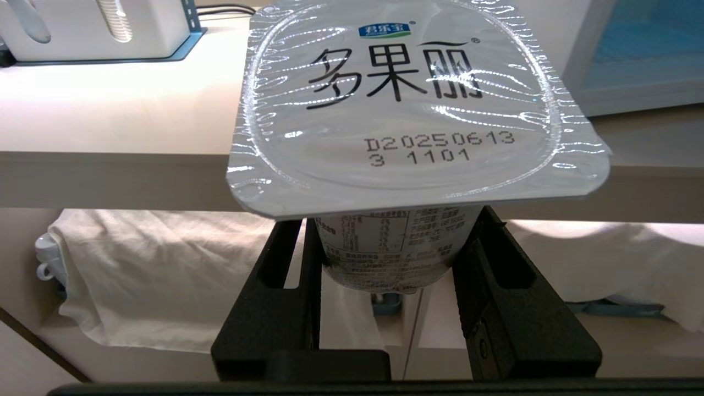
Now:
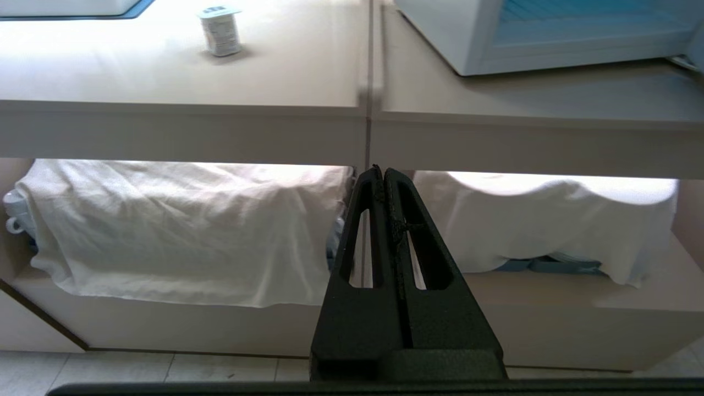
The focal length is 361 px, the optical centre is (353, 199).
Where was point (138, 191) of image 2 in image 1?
[175, 234]
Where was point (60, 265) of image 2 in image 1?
[89, 313]
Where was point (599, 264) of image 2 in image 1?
[662, 307]
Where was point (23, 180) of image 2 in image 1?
[55, 224]
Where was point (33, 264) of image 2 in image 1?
[61, 311]
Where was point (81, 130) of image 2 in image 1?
[138, 181]
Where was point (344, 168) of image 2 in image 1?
hidden
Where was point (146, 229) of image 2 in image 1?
[182, 274]
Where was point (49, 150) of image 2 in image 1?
[100, 201]
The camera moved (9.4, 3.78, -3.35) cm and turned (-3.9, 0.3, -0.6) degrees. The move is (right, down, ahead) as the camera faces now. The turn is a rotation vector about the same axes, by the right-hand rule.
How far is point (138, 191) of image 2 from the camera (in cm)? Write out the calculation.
Match in image 1: (175, 234)
Lens distortion: small
Corrected for the turn = (175, 234) rotated by (3.9, -0.3, 0.6) degrees = (173, 208)
Parallax in x = 173 - 138 = 35 px
Pixels from centre = 173 - 353 = -180 px
Depth = (focal length * move right - pixels from centre * move ahead) / parallax = (361 * 9.4 - (-180) * (-3.35)) / 35 = (3393.4 - 603) / 35 = 2790.4 / 35 = 79.7 cm
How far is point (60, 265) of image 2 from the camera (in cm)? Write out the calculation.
Match in image 1: (89, 313)
Lens distortion: small
Corrected for the turn = (89, 313) rotated by (3.9, -0.3, 0.6) degrees = (90, 284)
Parallax in x = 90 - 60 = 30 px
Pixels from centre = 90 - 353 = -263 px
Depth = (focal length * move right - pixels from centre * move ahead) / parallax = (361 * 9.4 - (-263) * (-3.35)) / 30 = (3393.4 - 881.05) / 30 = 2512.35 / 30 = 83.7 cm
